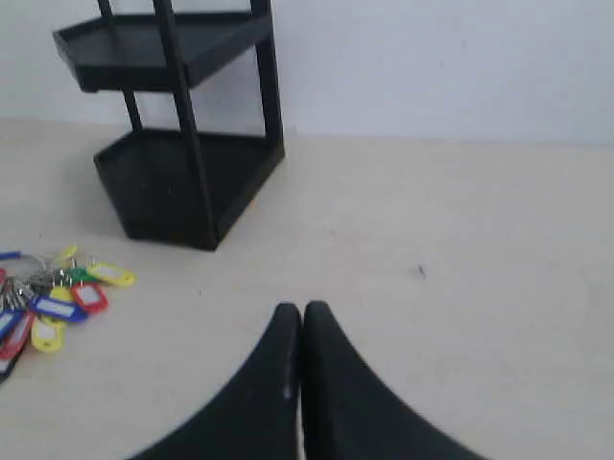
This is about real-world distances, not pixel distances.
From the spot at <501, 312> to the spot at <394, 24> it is 38.8 cm.
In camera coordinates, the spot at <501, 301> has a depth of 39.0 cm.
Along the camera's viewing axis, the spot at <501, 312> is 37.9 cm out.
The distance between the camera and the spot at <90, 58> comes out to 42.9 cm.
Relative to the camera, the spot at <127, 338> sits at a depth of 38.0 cm.
